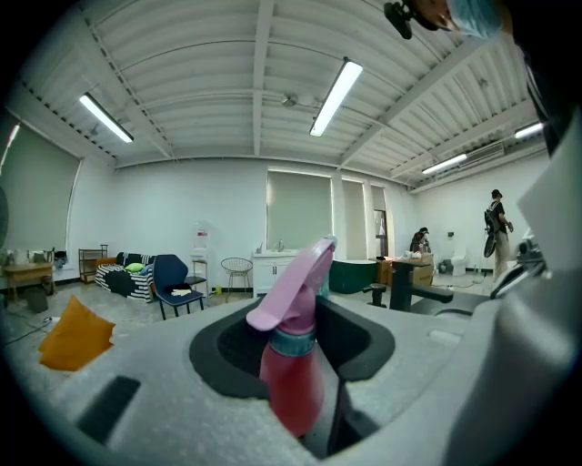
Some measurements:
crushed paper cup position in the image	not in this picture
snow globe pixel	not in the image
